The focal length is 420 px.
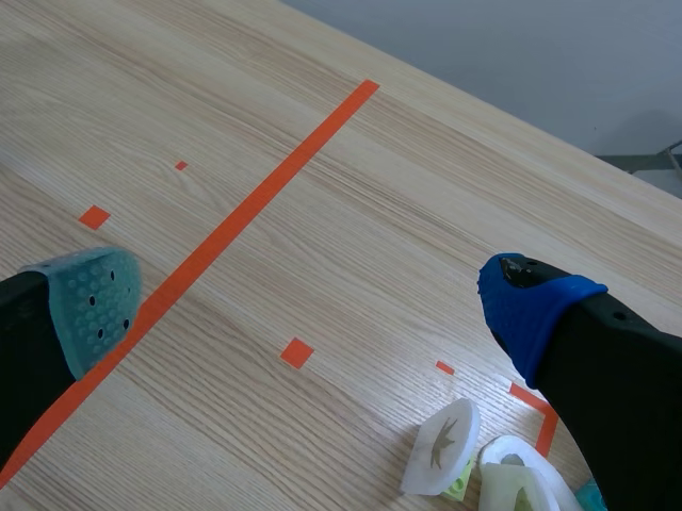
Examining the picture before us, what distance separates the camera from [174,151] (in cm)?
41.3

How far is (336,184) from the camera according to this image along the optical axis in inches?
16.56

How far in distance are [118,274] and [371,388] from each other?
0.256 m

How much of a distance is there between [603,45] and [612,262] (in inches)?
37.66

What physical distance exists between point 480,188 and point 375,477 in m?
0.300

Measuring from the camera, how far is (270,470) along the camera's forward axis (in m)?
0.288

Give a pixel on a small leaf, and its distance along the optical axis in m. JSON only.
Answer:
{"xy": [442, 448], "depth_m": 0.251}

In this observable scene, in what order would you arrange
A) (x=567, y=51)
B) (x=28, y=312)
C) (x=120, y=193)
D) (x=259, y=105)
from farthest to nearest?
(x=567, y=51), (x=259, y=105), (x=120, y=193), (x=28, y=312)

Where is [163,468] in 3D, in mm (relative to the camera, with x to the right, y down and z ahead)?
(-125, 146, 279)

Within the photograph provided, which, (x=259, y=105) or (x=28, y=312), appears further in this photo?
(x=259, y=105)

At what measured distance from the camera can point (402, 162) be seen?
449mm

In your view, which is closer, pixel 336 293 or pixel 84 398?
pixel 84 398

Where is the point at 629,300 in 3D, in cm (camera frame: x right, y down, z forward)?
(27.4, 4.6, 40.2)

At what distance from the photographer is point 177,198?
1.266ft

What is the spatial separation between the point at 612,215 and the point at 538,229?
0.323 ft

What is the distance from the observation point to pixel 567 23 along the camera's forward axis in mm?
1023

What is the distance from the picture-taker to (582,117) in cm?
131.1

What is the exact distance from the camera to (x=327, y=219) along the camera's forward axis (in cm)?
39.8
